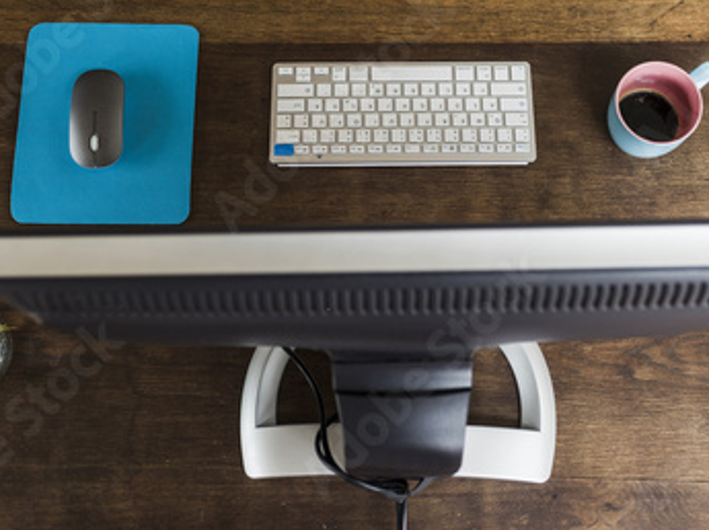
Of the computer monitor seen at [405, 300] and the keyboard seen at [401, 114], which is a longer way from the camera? The keyboard is further.
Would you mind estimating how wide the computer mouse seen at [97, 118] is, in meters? The computer mouse seen at [97, 118]: about 0.052 meters.
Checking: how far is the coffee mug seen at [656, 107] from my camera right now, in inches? 42.4 inches from the camera.
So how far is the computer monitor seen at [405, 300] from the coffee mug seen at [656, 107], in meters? Best guess: 0.471 meters.
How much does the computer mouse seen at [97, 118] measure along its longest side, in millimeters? Best guess, 100 millimeters.
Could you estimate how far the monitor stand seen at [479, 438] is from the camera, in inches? It's about 39.3 inches away.
